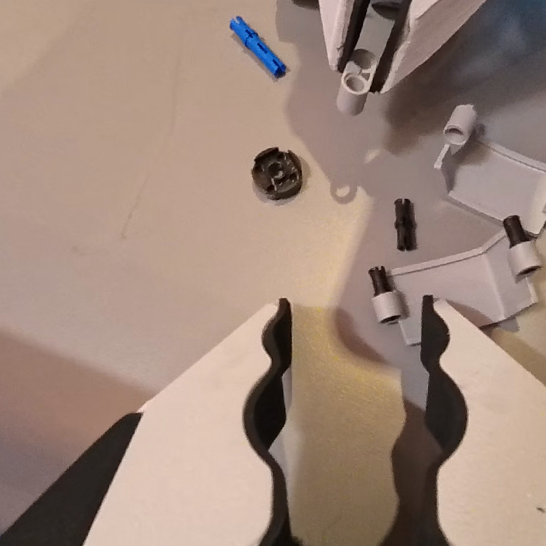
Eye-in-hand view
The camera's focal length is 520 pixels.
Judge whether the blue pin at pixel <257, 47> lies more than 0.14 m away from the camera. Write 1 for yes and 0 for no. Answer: 1
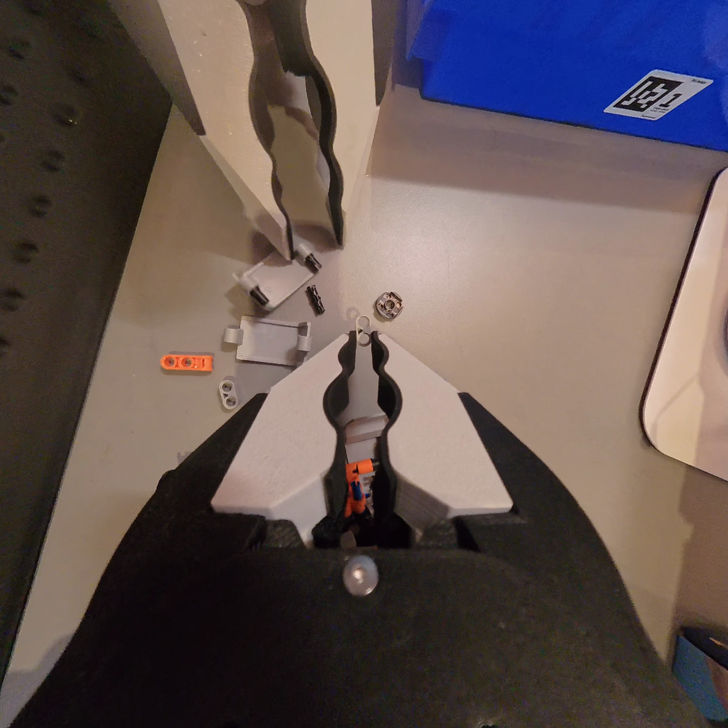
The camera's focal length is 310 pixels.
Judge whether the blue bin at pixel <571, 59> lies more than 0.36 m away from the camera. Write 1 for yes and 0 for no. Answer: 0
